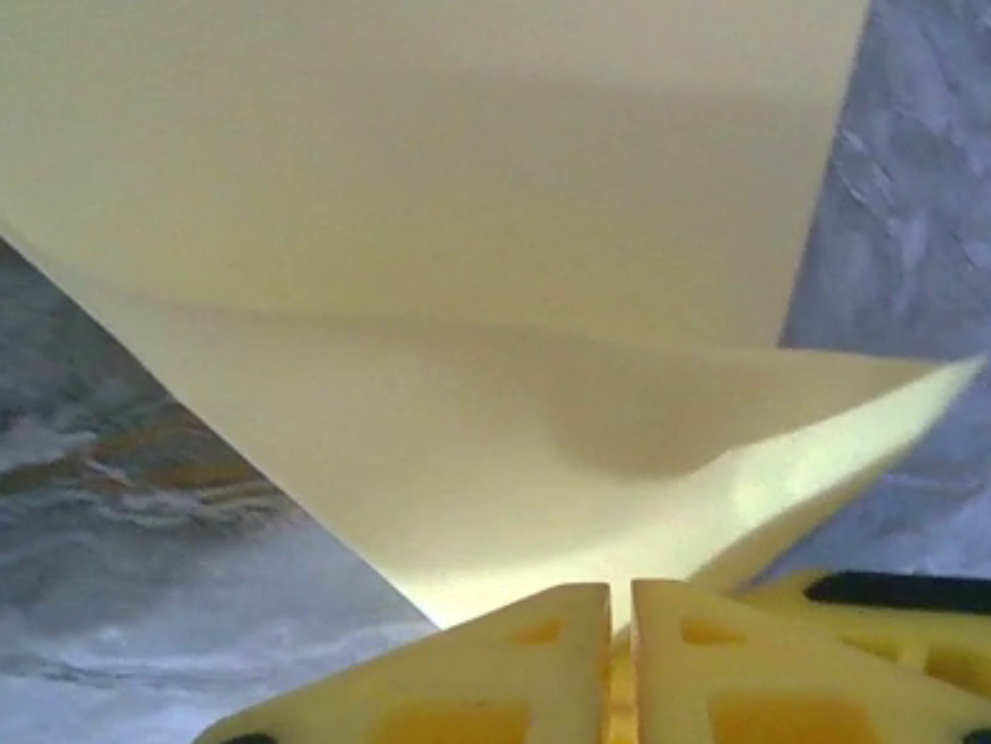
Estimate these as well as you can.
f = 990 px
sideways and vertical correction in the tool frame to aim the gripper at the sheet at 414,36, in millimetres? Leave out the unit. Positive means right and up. -19, 51
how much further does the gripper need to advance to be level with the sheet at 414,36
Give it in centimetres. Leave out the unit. 2.3
